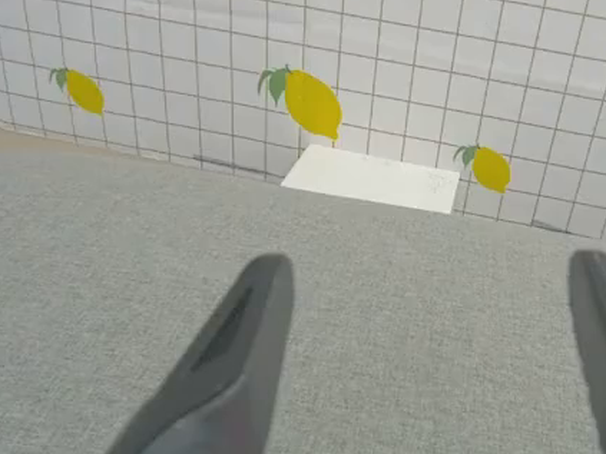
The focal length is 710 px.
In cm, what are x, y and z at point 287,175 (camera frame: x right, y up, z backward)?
(-1.8, 6.4, -87.9)

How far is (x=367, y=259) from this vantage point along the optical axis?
0.386 m

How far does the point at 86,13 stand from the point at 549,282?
2.467 ft

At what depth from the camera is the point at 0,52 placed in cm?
100.1

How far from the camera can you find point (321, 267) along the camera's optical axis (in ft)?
1.241

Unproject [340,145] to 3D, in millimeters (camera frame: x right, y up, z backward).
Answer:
(49, 108, -928)

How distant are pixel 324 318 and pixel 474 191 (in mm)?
611

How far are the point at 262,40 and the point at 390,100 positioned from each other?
17.2 centimetres

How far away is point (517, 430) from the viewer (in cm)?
28.2

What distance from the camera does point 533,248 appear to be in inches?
16.07

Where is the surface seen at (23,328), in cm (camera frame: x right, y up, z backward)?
(-12.4, -4.5, -33.6)

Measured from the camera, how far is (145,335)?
12.98 inches

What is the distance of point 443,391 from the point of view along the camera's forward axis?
0.981ft

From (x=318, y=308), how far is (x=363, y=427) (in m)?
0.077

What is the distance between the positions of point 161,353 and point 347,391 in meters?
0.083

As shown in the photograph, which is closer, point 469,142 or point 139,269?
point 139,269

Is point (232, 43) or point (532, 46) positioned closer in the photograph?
point (532, 46)

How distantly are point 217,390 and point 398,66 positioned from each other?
802 millimetres

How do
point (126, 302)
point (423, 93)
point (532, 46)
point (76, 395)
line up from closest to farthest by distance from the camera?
point (76, 395)
point (126, 302)
point (532, 46)
point (423, 93)

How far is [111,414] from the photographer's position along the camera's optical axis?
29.0cm

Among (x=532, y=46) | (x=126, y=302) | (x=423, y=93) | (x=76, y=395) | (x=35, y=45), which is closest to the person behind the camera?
(x=76, y=395)

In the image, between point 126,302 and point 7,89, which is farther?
point 7,89

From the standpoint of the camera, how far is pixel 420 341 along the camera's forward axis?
32.6 cm
